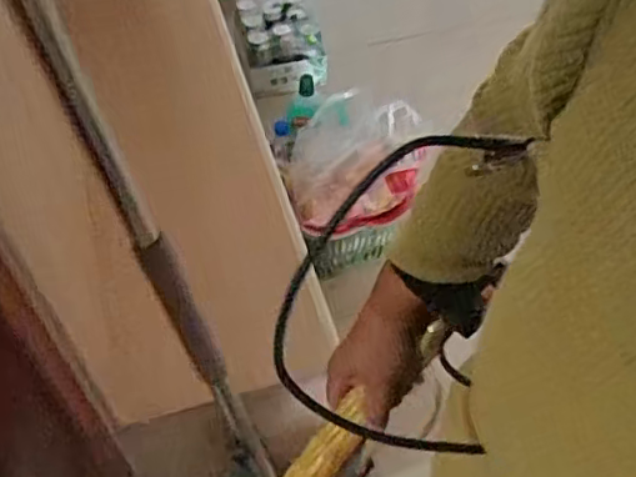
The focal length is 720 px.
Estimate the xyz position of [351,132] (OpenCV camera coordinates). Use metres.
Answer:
(0.067, -0.210, 1.435)

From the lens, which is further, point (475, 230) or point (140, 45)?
point (140, 45)

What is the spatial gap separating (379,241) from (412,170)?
0.157 meters

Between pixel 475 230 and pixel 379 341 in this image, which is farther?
pixel 379 341

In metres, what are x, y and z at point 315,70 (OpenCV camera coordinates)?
(-0.006, -0.429, 1.834)

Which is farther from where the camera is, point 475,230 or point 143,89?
point 143,89

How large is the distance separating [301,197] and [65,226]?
0.649 metres

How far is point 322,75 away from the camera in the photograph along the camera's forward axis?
1.850 m

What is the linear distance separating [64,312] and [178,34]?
0.908 meters

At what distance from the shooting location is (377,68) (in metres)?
1.970

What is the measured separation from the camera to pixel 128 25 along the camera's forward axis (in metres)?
1.450

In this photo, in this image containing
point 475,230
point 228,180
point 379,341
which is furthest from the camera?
point 228,180

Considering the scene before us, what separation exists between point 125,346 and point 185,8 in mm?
873

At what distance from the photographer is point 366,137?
142.4cm

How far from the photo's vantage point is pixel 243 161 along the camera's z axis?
2.030m

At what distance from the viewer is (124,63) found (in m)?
1.542

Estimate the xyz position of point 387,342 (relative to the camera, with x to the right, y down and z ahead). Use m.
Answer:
(0.062, 0.092, 0.635)

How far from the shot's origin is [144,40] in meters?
1.523

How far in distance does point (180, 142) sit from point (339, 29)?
0.501 meters

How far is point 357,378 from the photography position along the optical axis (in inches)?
25.26

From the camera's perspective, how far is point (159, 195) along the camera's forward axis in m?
1.920

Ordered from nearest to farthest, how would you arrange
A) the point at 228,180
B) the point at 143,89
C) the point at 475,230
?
1. the point at 475,230
2. the point at 143,89
3. the point at 228,180
